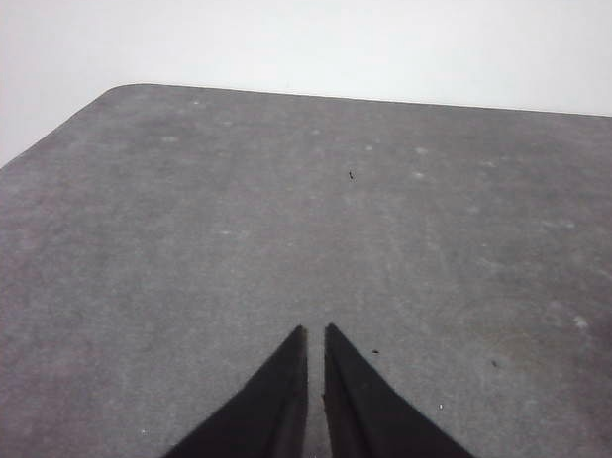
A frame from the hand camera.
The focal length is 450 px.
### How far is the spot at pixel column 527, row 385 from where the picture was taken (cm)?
Estimated at 26.0 centimetres.

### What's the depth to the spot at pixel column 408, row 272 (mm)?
Roughly 344 millimetres.

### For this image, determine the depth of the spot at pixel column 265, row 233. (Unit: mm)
It's 378 millimetres away.

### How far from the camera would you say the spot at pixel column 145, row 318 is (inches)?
It's roughly 11.4 inches from the lens.

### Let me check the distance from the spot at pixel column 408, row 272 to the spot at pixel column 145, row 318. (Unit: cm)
approx 19.1 centimetres

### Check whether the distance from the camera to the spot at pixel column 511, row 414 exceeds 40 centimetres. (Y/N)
N

